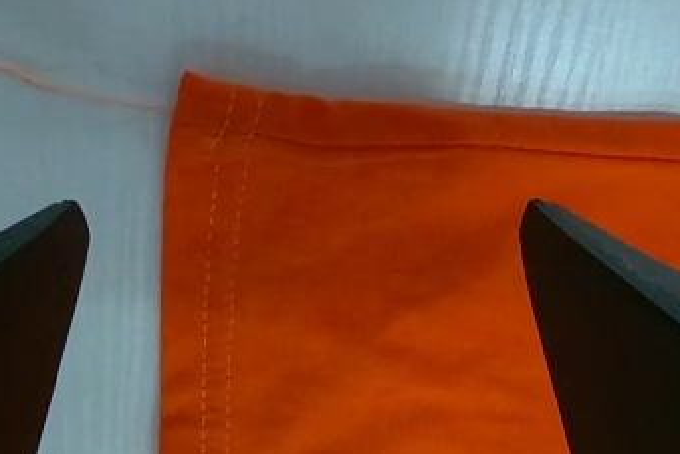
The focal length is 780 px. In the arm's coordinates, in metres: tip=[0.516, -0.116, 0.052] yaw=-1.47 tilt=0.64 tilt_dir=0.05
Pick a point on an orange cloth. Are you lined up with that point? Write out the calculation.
Orange cloth: pixel (359, 425)
Where the gripper would land if it went straight down: (298, 168)
Gap right in the picture ≈ 0.015 m
Gap up in the picture ≈ -0.070 m
Picture right, in the arm's axes = (cos(yaw), sin(yaw)) = (cos(-1.47), sin(-1.47)) = (0.101, -0.995)
Picture up, in the arm's axes = (-sin(yaw), cos(yaw)) = (0.995, 0.101)
Move = gap right × picture right + gap up × picture up = 0.015 × (0.101, -0.995) + (-0.070) × (0.995, 0.101) = (-0.068, -0.022) m
New position = tip + move = (0.516, -0.116) + (-0.068, -0.022) = (0.448, -0.138) m
Distance to move = √((-0.068)² + (-0.022)²) = 0.071 m
Lined up (within 0.02 m)? 0.071 ≥ 0.02, so no
